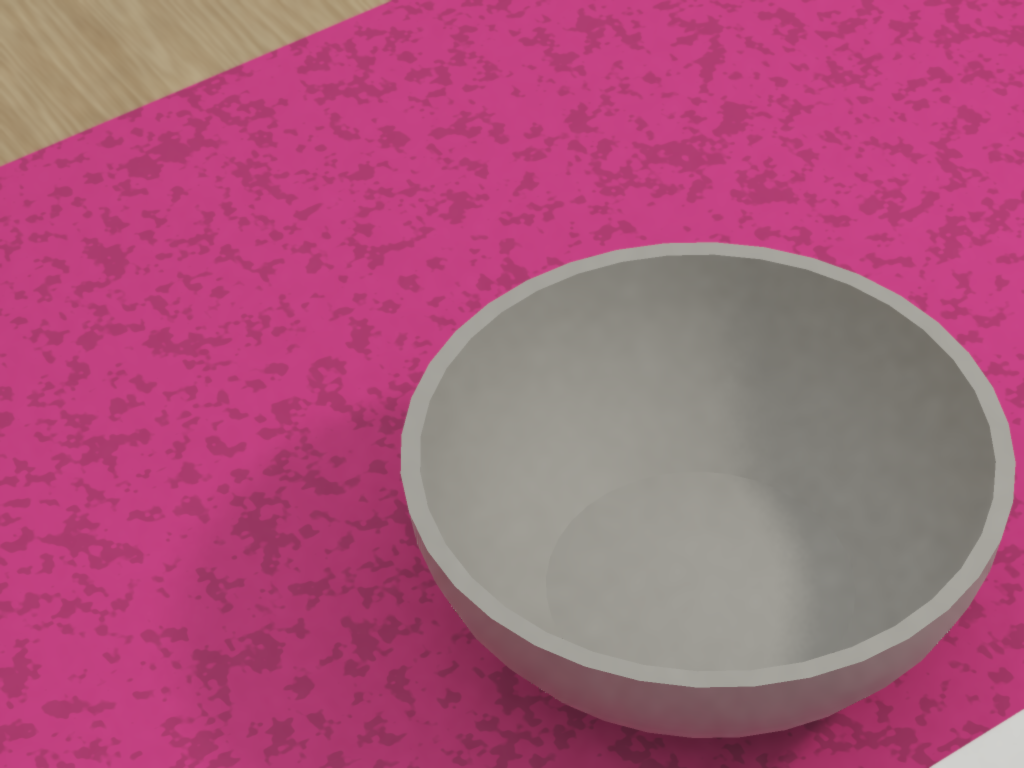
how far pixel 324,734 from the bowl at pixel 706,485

7.9 centimeters

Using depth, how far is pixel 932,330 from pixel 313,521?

10.8 centimeters

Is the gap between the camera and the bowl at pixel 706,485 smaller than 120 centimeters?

yes

